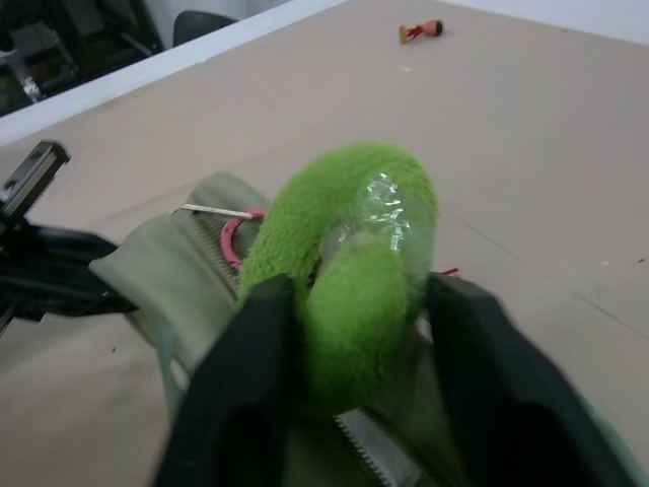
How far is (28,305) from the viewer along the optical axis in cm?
16.7

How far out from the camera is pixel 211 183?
16.2 centimetres

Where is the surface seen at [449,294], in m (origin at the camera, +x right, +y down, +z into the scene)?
(0.027, 0.011, 0.081)

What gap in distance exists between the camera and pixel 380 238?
9.0cm

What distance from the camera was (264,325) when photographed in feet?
0.23

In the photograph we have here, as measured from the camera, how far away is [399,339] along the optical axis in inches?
3.22

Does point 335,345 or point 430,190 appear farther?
point 430,190

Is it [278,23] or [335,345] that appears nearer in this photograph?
[335,345]

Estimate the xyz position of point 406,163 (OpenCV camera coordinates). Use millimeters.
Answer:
(22, -20, 101)

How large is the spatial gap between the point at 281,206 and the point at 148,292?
0.06m

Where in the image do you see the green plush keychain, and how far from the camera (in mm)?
(349, 274), 81 mm

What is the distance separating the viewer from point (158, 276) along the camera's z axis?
0.431ft

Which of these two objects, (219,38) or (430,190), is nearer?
(430,190)

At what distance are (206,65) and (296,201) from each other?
2.105 feet

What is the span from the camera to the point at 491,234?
0.932ft

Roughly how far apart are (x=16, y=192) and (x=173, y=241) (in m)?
0.10

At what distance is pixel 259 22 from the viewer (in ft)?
2.47

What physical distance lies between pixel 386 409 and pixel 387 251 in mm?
38
